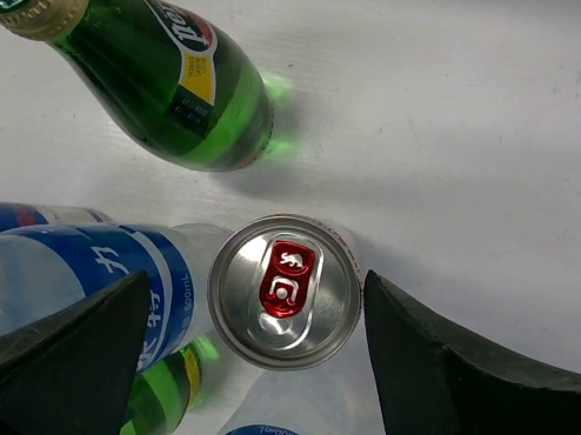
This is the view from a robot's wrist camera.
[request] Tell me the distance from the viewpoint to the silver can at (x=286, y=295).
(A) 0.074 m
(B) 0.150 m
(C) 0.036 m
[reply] B
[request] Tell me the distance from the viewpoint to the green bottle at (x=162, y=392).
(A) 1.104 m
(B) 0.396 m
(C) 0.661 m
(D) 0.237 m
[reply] D
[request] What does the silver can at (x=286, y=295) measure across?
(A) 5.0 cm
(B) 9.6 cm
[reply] A
